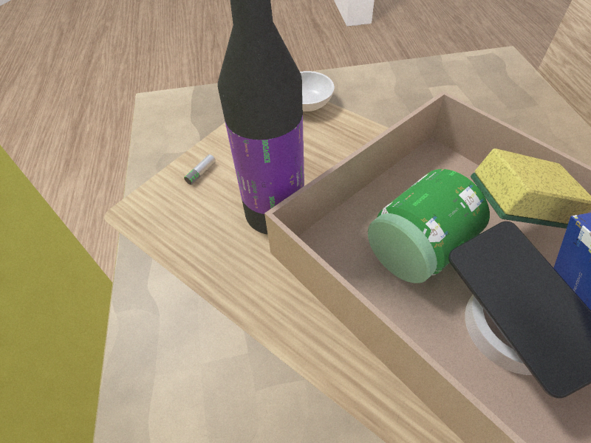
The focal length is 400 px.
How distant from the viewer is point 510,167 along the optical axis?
380 millimetres

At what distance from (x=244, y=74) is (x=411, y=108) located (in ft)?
1.228

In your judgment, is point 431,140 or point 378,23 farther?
point 378,23

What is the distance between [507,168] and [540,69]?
1.786 ft

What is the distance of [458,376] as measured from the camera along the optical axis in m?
0.375

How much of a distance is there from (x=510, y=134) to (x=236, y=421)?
0.437m

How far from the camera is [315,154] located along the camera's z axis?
1.862ft

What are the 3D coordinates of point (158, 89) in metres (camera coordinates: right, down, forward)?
(-0.687, -0.661, 2.011)

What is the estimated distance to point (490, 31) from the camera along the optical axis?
2246 mm

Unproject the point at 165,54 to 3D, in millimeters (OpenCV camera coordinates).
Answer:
(-715, -922, 2212)

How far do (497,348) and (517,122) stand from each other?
377 millimetres

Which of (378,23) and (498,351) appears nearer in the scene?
(498,351)

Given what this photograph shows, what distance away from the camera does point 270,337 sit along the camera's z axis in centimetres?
40.8

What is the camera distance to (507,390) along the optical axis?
36.7 cm

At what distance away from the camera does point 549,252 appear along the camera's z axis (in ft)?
1.491

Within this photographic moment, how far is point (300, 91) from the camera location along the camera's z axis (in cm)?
35.6

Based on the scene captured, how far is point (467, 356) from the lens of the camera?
0.387m

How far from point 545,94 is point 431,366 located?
0.533 metres

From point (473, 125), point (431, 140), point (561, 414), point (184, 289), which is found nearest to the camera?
point (561, 414)

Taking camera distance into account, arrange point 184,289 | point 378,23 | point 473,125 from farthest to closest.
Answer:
point 378,23
point 473,125
point 184,289

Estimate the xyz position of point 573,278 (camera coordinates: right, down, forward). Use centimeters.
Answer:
(24.6, 5.1, 35.5)

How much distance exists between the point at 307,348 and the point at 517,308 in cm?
19.5

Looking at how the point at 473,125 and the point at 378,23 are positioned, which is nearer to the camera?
the point at 473,125
